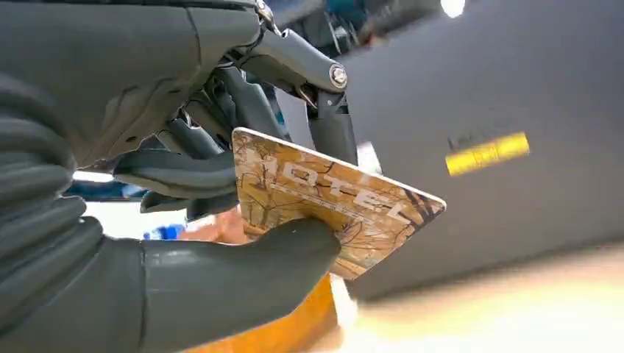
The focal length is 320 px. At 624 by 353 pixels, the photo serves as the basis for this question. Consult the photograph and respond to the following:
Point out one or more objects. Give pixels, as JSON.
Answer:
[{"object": "hotel card", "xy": [334, 202]}]

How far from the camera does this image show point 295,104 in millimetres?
343
